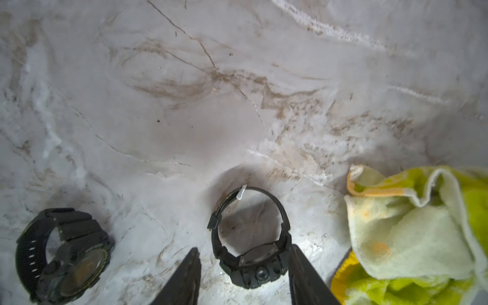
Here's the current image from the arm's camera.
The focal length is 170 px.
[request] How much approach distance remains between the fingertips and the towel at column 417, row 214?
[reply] Approx. 4.2 cm.
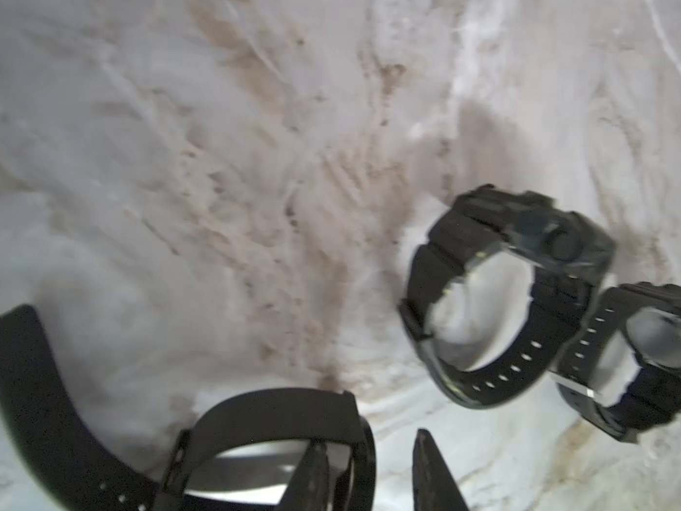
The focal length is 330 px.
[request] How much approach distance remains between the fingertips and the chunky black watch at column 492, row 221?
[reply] Approx. 3.4 cm.
